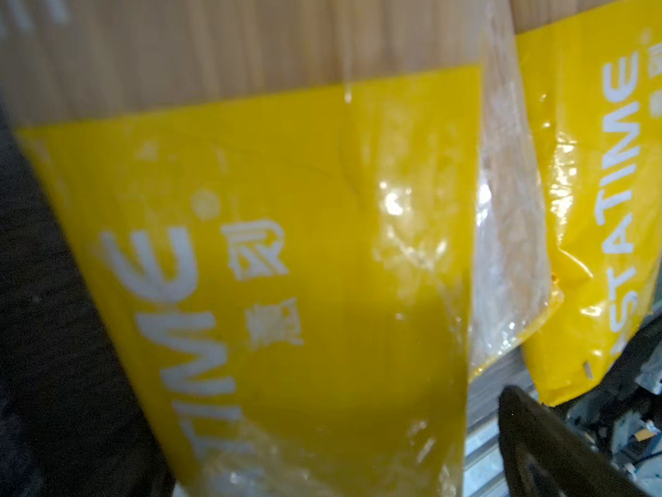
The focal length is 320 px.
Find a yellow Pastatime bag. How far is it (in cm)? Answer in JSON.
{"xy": [605, 61], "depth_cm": 9.3}
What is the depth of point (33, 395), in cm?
7.7
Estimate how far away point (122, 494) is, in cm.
7.0
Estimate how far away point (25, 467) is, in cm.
7.9
